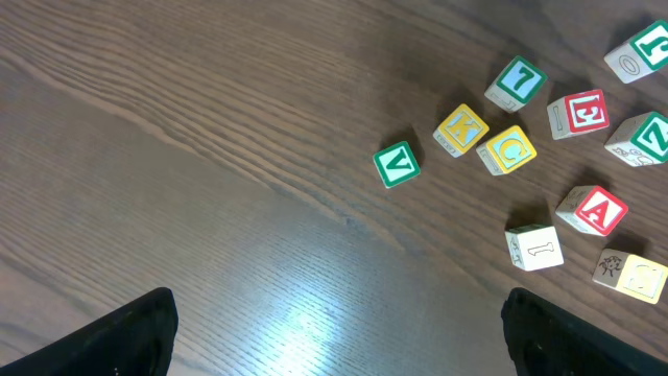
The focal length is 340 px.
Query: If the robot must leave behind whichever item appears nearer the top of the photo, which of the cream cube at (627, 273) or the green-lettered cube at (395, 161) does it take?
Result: The cream cube
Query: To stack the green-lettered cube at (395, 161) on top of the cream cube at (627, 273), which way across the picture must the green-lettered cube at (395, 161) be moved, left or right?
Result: Right
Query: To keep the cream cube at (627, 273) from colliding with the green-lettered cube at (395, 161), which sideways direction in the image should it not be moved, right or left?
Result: Left
